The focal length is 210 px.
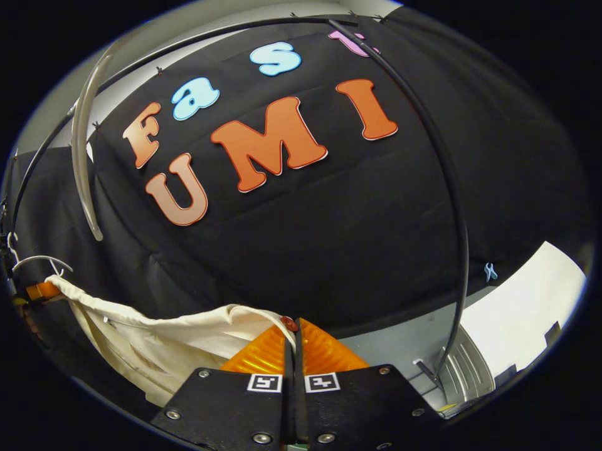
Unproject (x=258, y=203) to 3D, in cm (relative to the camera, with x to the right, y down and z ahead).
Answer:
(-16.1, -9.3, 73.9)

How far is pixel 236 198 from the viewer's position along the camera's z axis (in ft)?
2.426

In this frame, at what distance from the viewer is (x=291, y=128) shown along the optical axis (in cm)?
63.4

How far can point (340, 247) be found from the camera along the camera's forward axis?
2.466 feet

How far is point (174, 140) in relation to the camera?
0.655 meters

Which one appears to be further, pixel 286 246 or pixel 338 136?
pixel 286 246

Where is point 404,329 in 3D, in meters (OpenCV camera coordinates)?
(0.577, 0.633, 0.848)

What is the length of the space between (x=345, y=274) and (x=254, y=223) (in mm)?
437

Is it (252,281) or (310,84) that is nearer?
(310,84)

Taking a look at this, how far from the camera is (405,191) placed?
66.6 cm

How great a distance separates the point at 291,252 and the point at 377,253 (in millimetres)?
339

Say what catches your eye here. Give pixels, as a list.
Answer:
- white panel [521,307]
- garment [157,341]

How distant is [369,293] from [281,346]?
82.6 centimetres

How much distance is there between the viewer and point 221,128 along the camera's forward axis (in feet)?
2.103

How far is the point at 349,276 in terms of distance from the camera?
79.1cm

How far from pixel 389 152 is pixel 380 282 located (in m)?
0.599

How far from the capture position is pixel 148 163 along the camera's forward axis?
68.7 centimetres
